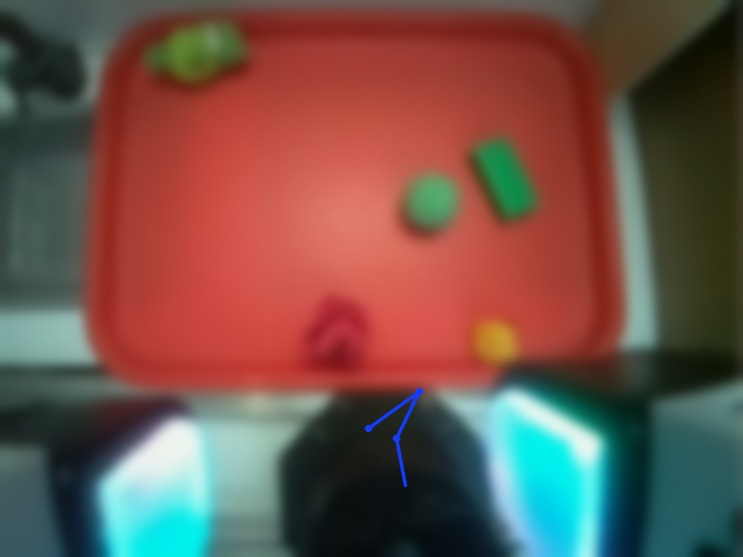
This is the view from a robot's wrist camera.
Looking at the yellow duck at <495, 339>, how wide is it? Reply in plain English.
Side to side, the width of the yellow duck at <495, 339> is about 1.3 inches.
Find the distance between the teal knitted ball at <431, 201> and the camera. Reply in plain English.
The teal knitted ball at <431, 201> is at a depth of 11.1 inches.
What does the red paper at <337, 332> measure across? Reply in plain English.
The red paper at <337, 332> measures 1.7 inches across.
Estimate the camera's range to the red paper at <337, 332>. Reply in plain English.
The range from the camera to the red paper at <337, 332> is 10.9 inches.
